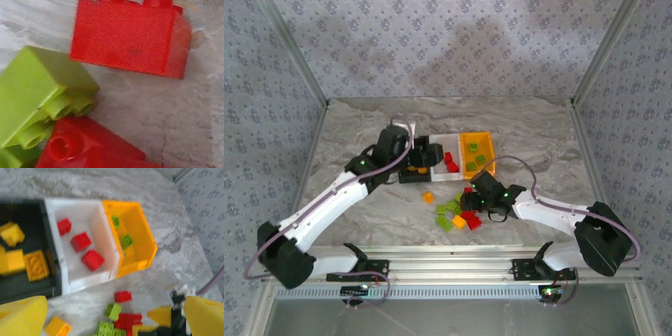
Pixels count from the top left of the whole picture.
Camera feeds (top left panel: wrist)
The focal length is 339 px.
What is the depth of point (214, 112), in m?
0.124
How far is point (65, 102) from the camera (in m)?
0.113
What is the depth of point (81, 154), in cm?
11.8
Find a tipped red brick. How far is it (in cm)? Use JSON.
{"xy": [132, 36], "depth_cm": 9.9}
